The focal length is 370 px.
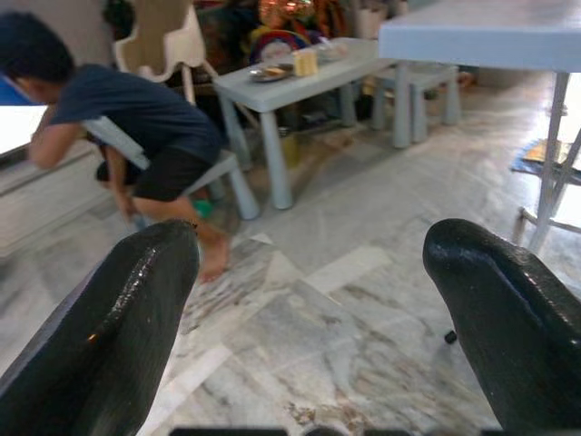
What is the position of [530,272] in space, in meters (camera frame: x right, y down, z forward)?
(0.045, 0.010, 0.070)

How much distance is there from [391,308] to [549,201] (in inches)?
19.27

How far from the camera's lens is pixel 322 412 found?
84.6 cm

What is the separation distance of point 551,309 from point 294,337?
3.268ft

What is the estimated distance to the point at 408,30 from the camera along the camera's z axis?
1.553 ft

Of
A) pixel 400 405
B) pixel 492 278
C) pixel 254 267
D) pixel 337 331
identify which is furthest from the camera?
pixel 254 267

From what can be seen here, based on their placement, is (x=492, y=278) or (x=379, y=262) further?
(x=379, y=262)

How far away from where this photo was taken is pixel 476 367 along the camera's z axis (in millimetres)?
85

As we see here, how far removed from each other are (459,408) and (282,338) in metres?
0.451

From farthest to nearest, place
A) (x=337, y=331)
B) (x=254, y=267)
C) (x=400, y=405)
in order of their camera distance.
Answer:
(x=254, y=267) → (x=337, y=331) → (x=400, y=405)

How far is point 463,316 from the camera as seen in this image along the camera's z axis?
89 millimetres

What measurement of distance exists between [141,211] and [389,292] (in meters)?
0.748

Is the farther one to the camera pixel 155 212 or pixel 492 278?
pixel 155 212

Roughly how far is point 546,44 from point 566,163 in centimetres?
61.1

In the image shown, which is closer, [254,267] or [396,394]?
[396,394]

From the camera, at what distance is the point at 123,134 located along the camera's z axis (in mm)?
1037

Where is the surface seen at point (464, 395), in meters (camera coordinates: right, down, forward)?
(0.384, 0.399, 0.827)

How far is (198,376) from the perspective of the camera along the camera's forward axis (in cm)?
96.6

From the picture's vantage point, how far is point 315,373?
91.8cm

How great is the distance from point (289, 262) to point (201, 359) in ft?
1.336

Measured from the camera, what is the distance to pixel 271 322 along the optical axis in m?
1.062

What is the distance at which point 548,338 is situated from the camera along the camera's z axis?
0.061 meters

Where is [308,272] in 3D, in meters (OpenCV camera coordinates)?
(0.048, 0.175, 1.191)
